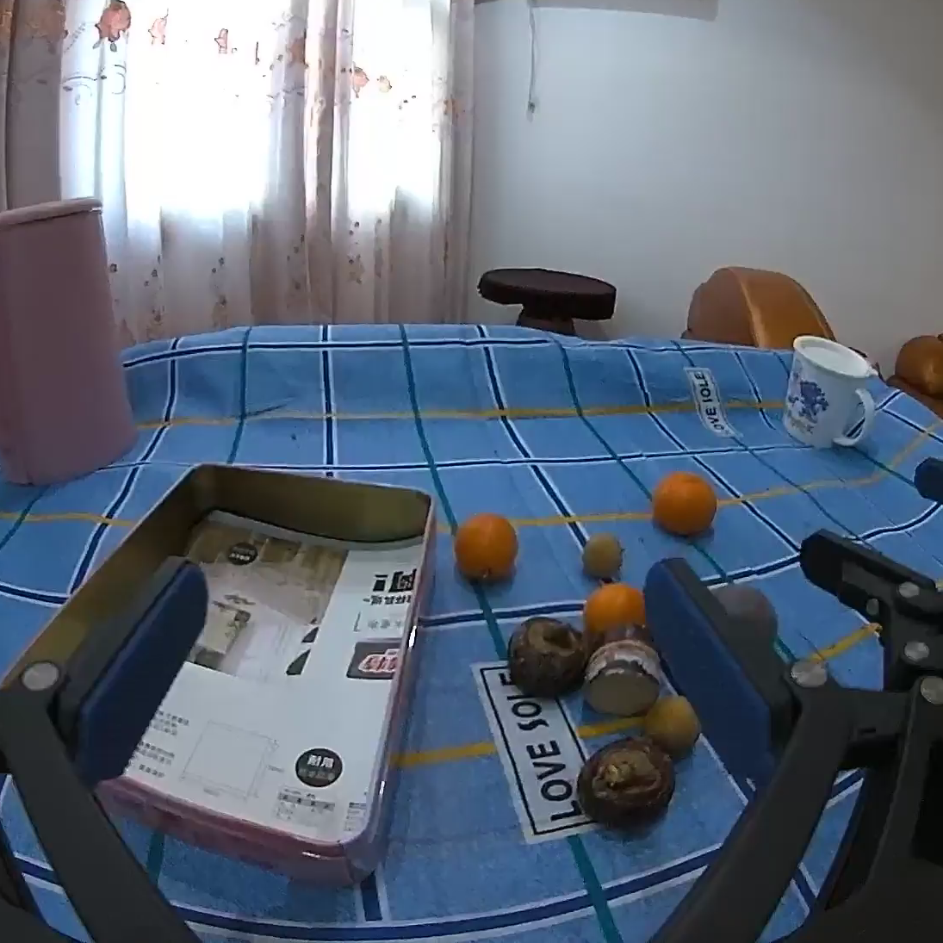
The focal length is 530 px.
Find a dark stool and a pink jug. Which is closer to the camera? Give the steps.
Dark stool: pixel (555, 299), depth ≈ 209.9 cm
Pink jug: pixel (39, 299), depth ≈ 30.6 cm
Comparison: 30.6 < 209.9
Closer: pink jug
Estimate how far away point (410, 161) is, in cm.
202.8
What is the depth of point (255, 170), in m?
1.280
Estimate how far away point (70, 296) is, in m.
0.327
